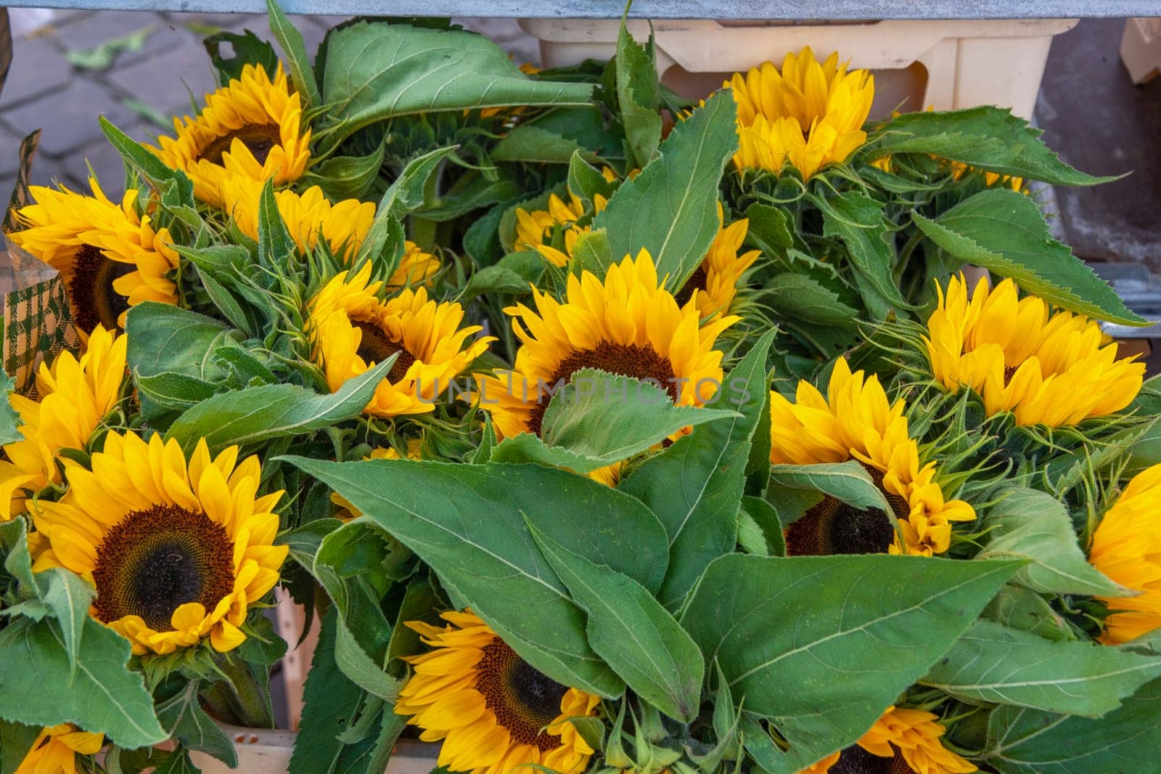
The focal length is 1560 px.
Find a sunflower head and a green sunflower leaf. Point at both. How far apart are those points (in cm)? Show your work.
Sunflower head: at (165, 542), depth ≈ 75.4 cm
Green sunflower leaf: at (505, 547), depth ≈ 69.8 cm
Offset across the image ≈ 16.7 cm
Depth offset = 75.4 - 69.8 = 5.6 cm
Distance = √(offset across the image² + depth offset²) = √(16.7² + 5.6²) = 17.6 cm
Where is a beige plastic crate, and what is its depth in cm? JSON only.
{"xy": [868, 46], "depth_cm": 97.5}
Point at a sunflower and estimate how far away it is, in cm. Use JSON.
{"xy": [604, 343], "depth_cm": 80.8}
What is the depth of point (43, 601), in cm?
70.1
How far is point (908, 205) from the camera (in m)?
0.922
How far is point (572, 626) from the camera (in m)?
0.695
